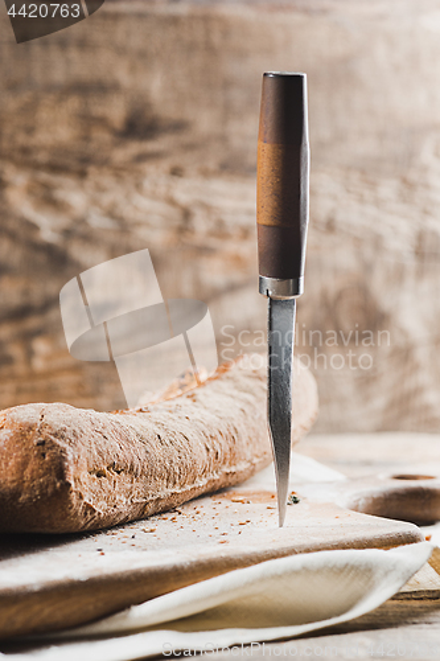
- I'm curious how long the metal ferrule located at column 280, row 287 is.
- ~0.02 metres.
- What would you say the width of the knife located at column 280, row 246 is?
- ~0.02 metres.
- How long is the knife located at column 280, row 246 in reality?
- ~0.23 metres.
